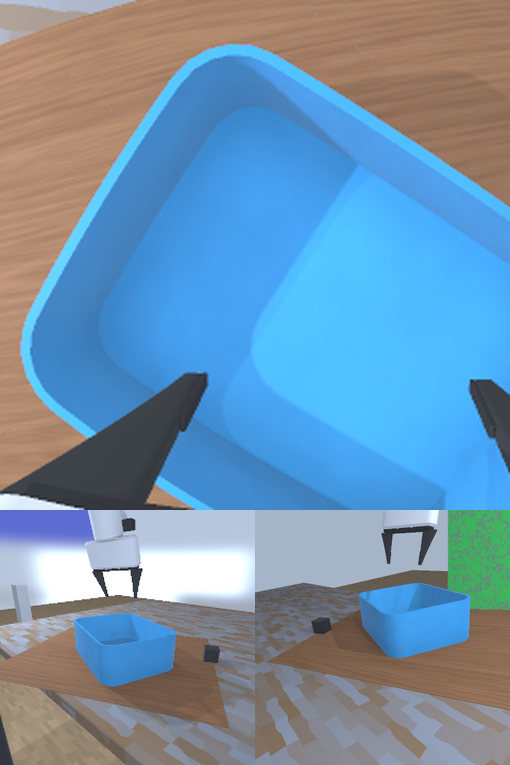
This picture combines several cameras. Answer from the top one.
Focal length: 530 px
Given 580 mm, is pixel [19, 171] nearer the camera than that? Yes
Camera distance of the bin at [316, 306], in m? Roughly 0.302 m
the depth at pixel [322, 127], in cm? Roughly 27.0 cm
